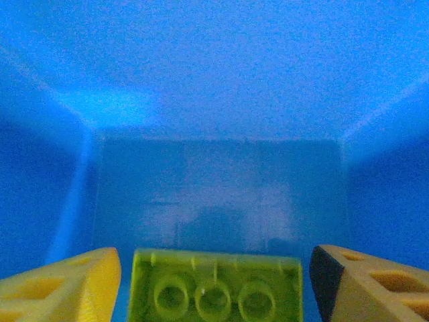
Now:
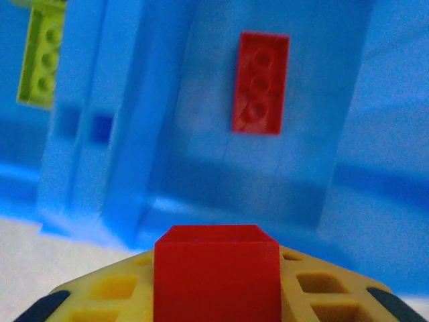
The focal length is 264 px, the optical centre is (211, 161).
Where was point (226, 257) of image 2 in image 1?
moved
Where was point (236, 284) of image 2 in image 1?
moved
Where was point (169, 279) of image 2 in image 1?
on the gripper
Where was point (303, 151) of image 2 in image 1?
out of view
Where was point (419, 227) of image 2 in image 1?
out of view
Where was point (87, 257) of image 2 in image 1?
out of view
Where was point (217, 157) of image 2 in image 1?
out of view
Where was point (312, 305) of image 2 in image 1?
on the gripper
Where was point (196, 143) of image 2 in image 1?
out of view
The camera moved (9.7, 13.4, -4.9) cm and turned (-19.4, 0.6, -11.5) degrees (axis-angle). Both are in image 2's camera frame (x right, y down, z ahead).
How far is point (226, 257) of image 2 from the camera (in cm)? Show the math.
Match in image 1: it moved, so can't triangulate
Depth by eye ≈ 6.2 cm
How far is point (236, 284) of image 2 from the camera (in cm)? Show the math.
Match in image 1: it moved, so can't triangulate
Depth by eye ≈ 6.2 cm
